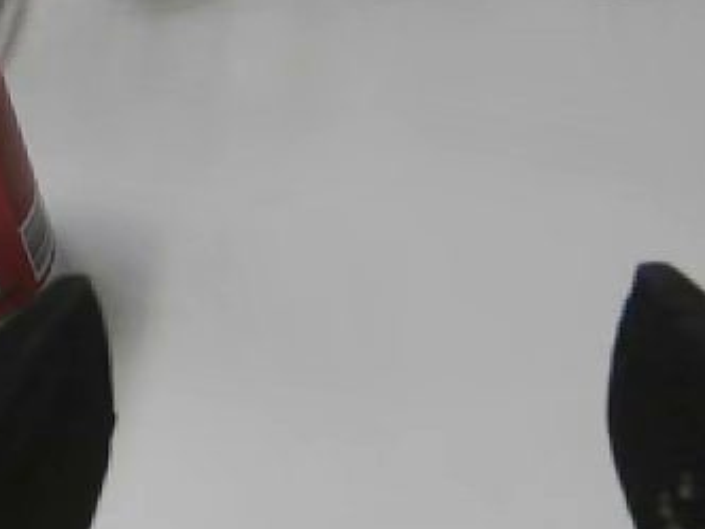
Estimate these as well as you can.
Next, the distance between pixel 678,345 and pixel 11,496. (Unit: m) Digits only. -> 0.062
0.94 m — is pixel 277,132 closer than that to the camera? -> yes
Checking: how far is pixel 247,517 from my camera right now? (Unit: m) Digits only. -> 0.320
